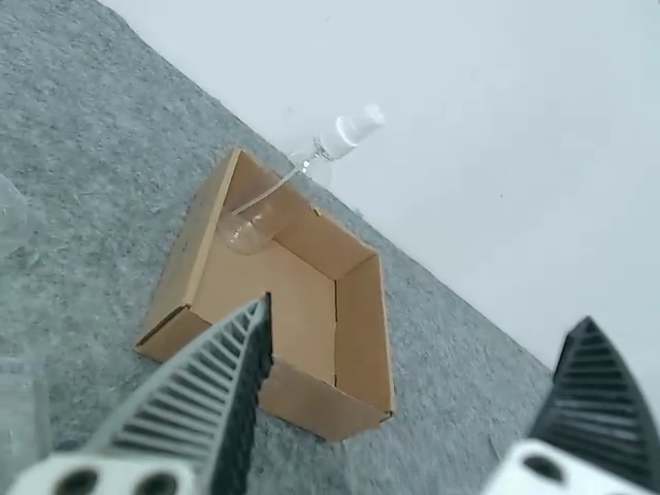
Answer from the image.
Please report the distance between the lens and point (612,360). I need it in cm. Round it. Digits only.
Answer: 9
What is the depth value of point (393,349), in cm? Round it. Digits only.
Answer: 45
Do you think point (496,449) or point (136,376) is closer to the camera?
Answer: point (136,376)
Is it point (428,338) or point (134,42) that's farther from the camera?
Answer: point (428,338)
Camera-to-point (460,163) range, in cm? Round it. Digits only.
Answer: 52
